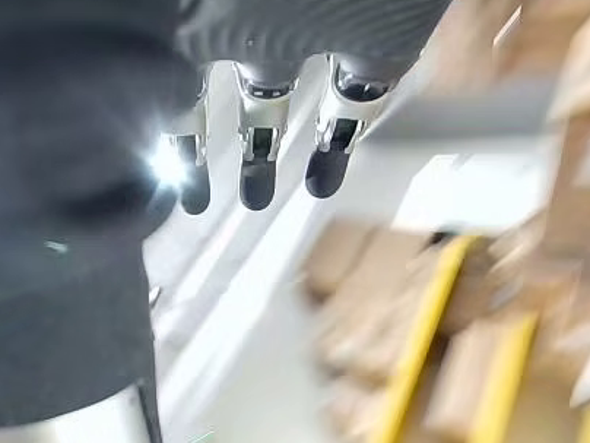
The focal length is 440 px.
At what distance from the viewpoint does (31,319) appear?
0.323ft

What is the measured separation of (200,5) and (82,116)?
0.80 inches

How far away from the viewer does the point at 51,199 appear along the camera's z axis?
48mm

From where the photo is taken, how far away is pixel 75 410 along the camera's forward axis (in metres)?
0.131

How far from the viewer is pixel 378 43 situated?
0.222 feet

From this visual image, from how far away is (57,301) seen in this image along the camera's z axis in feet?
0.294

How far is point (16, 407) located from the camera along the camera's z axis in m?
0.116

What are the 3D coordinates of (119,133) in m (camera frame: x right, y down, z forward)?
(-0.020, -0.010, 0.048)

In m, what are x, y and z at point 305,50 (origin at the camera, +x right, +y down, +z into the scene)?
(0.001, -0.024, 0.065)

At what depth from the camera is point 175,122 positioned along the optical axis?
89 mm

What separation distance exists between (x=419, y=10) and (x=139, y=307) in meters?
0.099

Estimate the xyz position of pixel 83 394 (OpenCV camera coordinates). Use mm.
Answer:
(-66, 54, 124)

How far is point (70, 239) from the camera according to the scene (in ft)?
0.171

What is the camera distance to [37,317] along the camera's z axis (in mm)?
99

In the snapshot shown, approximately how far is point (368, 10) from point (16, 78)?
43 millimetres
